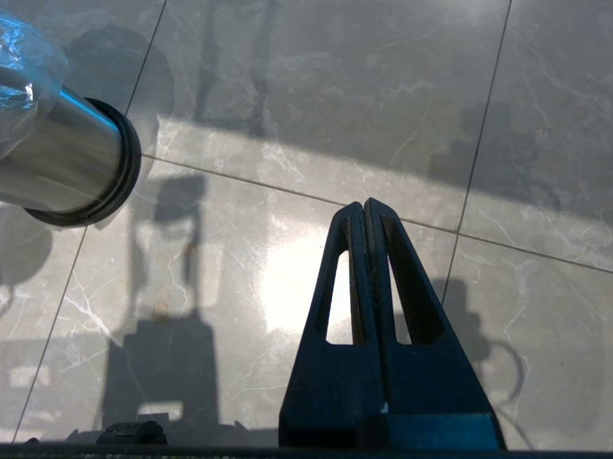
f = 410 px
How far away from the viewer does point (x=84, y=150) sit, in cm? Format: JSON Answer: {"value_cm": 60.0}
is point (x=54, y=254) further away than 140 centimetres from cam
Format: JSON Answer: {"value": false}
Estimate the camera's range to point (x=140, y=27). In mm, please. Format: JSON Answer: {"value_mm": 744}
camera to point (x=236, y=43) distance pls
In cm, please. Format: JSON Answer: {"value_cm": 71.7}
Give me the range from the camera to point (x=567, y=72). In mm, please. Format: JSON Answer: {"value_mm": 633}
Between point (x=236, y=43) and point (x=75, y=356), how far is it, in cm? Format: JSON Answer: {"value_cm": 58.1}
